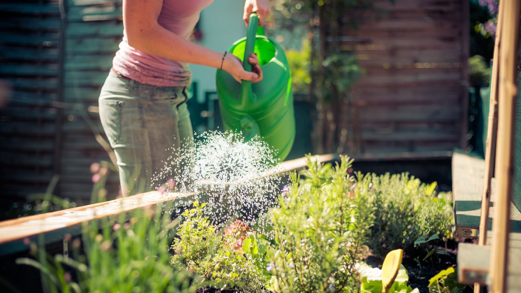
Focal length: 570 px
**the depth at the green watering can? [meters]**
1.79 meters

**delta depth the pants pocket near 111,119 vs the green plant near 320,229? [meters]**
0.41 meters

**What's the camera depth reading for the spot at 447,229? [meters]**
1.87 meters

**Determine the additional camera distance of the watering can handle near 246,64 over the spot at 194,232. [meters]**
0.33 meters

